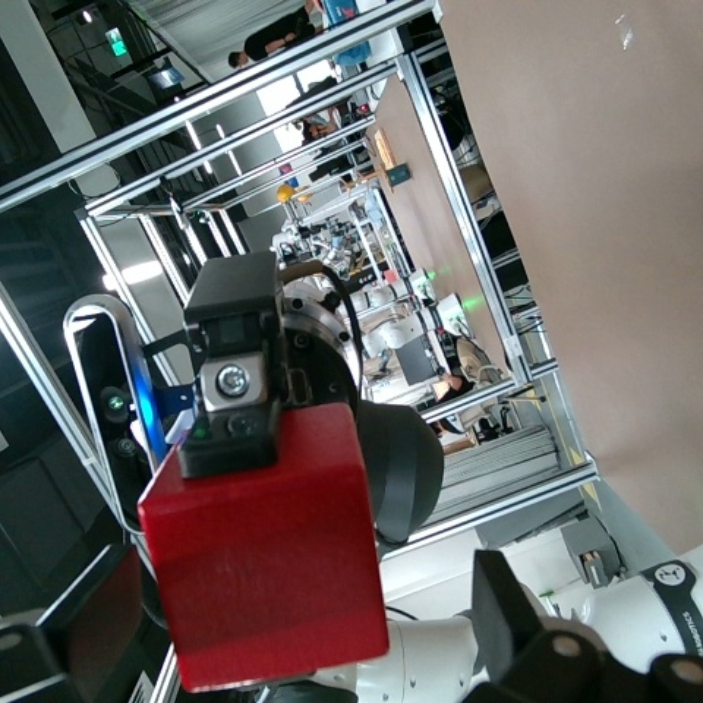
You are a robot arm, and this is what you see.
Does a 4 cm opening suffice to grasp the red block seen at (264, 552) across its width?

nope

